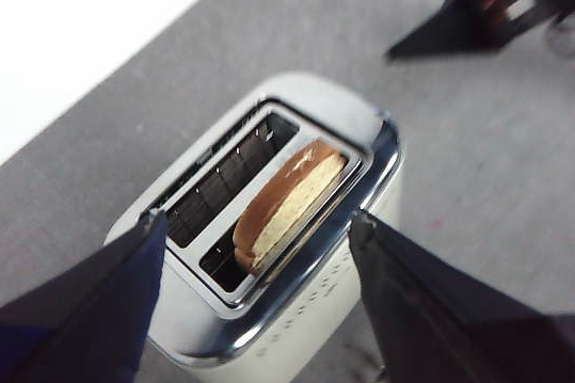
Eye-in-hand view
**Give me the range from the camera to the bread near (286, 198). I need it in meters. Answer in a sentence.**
From the lens, the bread near (286, 198) is about 0.338 m away.

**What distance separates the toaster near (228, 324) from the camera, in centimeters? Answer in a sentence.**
From the lens, the toaster near (228, 324) is about 32.8 cm away.

